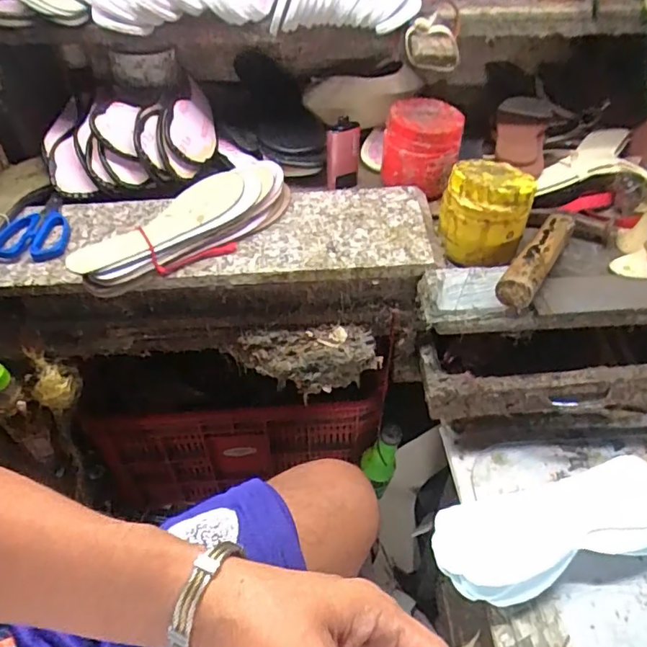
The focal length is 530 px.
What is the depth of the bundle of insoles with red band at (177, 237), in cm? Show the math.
Edge pixels: (87, 286), (283, 176)
Real size ~ 26.1 cm
Size in the image = sqrt((283 - 87)**2 + (286 - 176)**2) = 225 px
Distance = focal length * real size / size in the image = 530 * 26.1 / 225 = 61.5 cm
